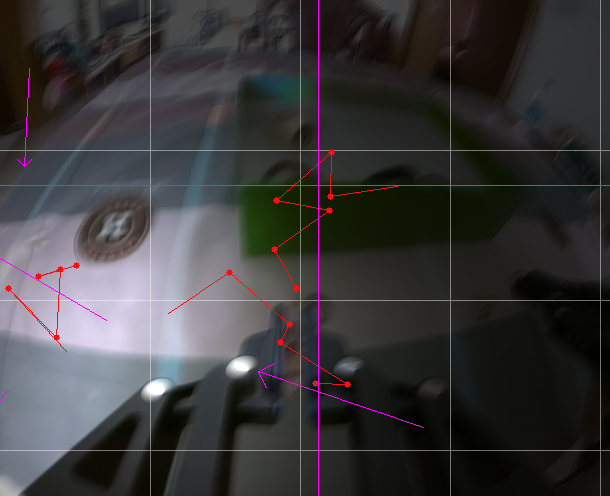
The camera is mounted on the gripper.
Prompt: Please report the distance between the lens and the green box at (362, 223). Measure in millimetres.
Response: 196

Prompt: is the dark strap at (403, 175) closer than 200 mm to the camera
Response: No.

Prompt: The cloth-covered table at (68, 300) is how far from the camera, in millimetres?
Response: 155

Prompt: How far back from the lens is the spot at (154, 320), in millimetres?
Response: 165

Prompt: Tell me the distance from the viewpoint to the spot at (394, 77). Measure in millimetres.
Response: 606

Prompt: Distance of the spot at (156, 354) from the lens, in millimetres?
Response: 151

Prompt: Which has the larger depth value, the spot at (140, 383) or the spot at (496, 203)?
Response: spot at (496, 203)

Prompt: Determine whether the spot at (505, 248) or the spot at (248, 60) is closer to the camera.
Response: spot at (505, 248)

